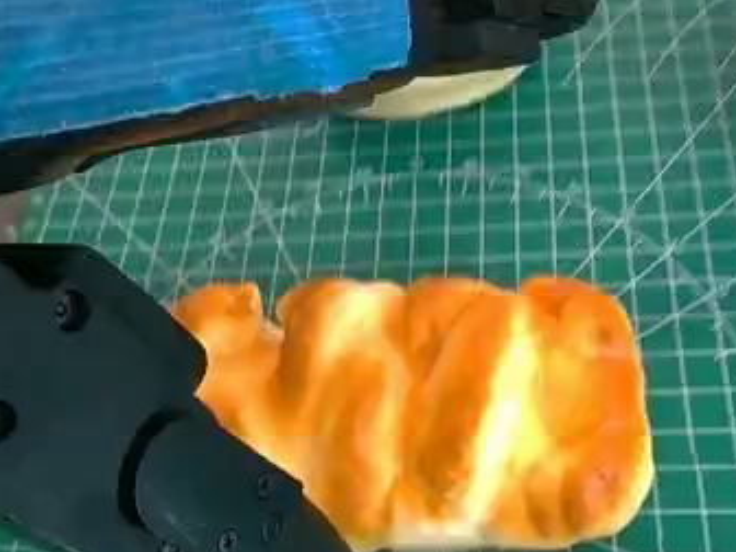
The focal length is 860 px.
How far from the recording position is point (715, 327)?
0.677 ft

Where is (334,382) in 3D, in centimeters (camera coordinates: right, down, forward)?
(-0.7, 2.1, 17.5)

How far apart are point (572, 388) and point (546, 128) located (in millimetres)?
104

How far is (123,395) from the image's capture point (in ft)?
0.29

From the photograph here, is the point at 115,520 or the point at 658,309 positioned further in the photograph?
the point at 658,309

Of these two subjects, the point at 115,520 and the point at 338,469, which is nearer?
the point at 115,520

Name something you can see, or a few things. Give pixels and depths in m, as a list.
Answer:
- golden striped bread (439,410): 0.167 m

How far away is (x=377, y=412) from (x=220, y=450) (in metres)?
0.07

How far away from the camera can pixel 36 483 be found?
0.08 metres

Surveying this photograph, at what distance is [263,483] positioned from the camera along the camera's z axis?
0.10 meters

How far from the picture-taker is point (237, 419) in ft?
0.58

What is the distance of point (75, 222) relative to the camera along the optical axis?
10.60 inches

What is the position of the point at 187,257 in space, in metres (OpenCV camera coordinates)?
(-0.052, -0.006, 0.254)

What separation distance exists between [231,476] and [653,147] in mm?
175

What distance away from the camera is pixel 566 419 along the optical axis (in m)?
0.17

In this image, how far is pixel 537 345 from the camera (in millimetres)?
170

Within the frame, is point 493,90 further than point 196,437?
Yes

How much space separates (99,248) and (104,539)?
0.608 feet
